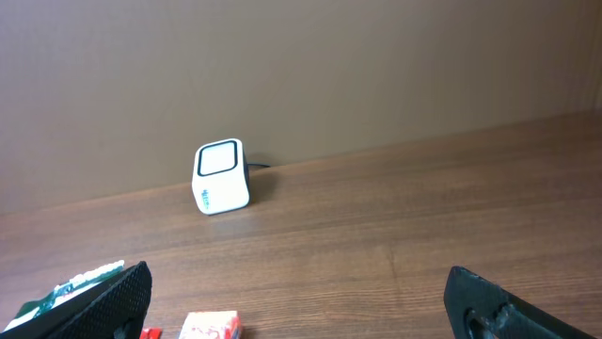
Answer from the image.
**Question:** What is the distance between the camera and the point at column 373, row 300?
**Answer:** 0.300 m

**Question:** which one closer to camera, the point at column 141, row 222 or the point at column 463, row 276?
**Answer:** the point at column 463, row 276

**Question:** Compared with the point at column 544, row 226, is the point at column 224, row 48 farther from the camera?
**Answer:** yes

